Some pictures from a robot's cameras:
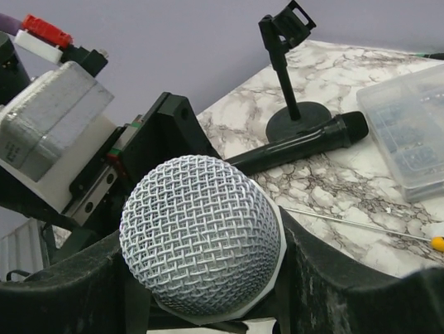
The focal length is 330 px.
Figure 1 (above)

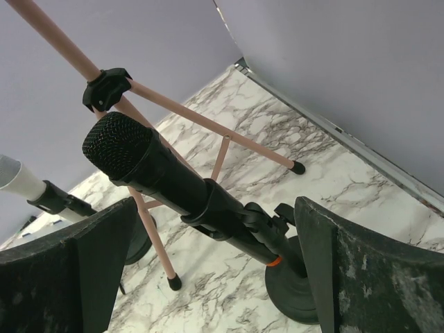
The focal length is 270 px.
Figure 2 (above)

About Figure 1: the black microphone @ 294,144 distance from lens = 47.5 centimeters
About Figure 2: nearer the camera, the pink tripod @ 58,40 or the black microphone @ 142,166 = the black microphone
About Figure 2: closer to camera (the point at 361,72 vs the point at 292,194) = the point at 361,72
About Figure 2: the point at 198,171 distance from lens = 59.3 centimeters
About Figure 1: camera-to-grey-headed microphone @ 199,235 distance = 9.3 centimeters
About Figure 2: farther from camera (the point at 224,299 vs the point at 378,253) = the point at 224,299
